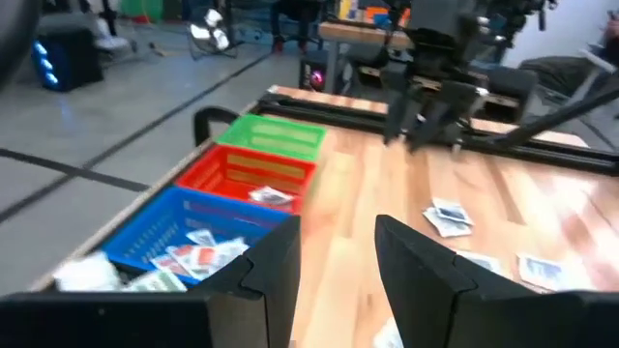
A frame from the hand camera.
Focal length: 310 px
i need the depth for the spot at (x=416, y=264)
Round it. The camera sees the spot at (x=416, y=264) at a depth of 7 cm.
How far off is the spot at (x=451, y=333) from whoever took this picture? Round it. The spot at (x=451, y=333) is at a depth of 6 cm.
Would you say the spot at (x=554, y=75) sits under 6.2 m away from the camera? yes
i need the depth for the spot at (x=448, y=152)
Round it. The z-distance from the camera to the spot at (x=448, y=152) is 62 cm.
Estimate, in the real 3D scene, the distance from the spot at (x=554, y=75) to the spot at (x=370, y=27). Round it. Between the spot at (x=554, y=75) and the spot at (x=370, y=27), the distance is 272 cm.
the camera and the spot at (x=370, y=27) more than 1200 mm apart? yes
